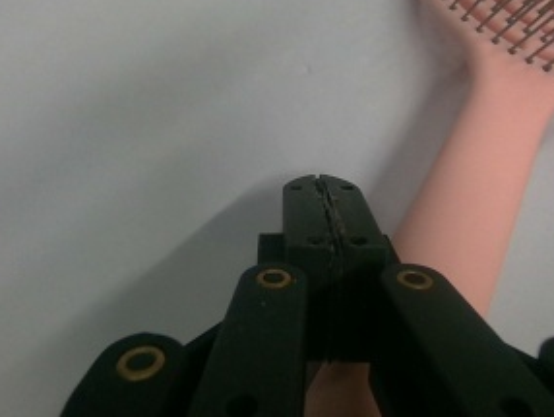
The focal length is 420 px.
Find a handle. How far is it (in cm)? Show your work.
Pixel: (454, 235)
Edge pixels: (435, 163), (522, 196)
Span in the image = sqrt((522 - 435)^2 + (196 - 163)^2) = 93 px
Physical span: about 2.0 cm
Distance from the camera = focal length * physical span / span in the image = 420 * 2.0 / 93 = 9.0 cm
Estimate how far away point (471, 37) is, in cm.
10.5
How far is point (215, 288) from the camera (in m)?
0.11
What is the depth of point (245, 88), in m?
0.12
